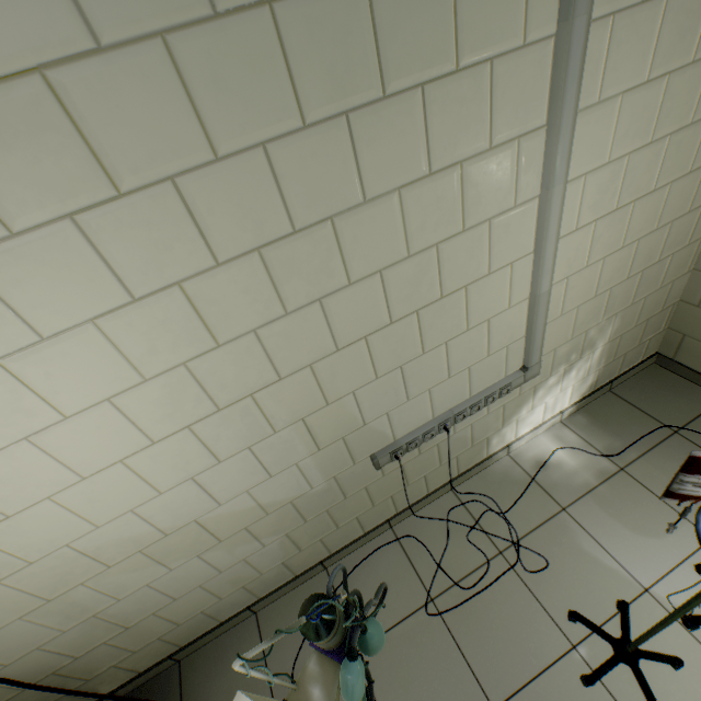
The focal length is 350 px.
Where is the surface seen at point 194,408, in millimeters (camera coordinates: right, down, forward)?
(-563, 207, 1264)

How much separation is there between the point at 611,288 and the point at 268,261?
200cm

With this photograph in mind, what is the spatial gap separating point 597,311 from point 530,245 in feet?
2.93

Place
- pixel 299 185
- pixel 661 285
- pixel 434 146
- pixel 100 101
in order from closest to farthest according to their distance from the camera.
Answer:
pixel 100 101
pixel 299 185
pixel 434 146
pixel 661 285

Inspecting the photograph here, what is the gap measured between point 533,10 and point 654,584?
2.62 metres

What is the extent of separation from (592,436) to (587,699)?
149cm

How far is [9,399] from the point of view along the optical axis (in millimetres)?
992

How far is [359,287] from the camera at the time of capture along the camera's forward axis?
4.24ft

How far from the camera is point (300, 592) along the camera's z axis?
2244 millimetres

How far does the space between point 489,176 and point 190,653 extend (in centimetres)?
301

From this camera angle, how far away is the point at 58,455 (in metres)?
1.14

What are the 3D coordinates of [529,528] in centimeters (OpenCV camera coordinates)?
(112, 111, 219)

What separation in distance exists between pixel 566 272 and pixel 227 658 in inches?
114

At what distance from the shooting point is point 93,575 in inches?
58.5

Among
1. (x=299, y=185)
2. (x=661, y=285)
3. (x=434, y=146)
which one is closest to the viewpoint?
(x=299, y=185)

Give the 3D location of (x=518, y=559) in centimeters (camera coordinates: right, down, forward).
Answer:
(100, 124, 209)

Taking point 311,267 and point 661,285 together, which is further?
point 661,285

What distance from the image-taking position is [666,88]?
4.64ft

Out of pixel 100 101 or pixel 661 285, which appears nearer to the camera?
pixel 100 101

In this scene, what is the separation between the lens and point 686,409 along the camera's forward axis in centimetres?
250

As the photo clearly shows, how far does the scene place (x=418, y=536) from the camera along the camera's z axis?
91.2 inches

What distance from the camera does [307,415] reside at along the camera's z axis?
152 cm

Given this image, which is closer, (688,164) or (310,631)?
(310,631)
